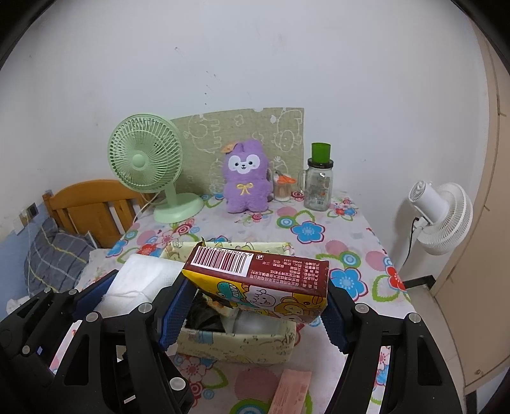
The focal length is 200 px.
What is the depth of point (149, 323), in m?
0.065
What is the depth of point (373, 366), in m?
0.040
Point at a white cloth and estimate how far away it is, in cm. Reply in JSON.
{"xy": [142, 276], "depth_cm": 11.4}
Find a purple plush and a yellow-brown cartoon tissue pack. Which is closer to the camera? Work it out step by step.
Purple plush: pixel (247, 190), depth ≈ 53.2 cm
Yellow-brown cartoon tissue pack: pixel (266, 283), depth ≈ 8.4 cm
Compare the depths: 8.4 < 53.2
Closer to the camera: yellow-brown cartoon tissue pack
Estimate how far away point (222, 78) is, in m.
0.481
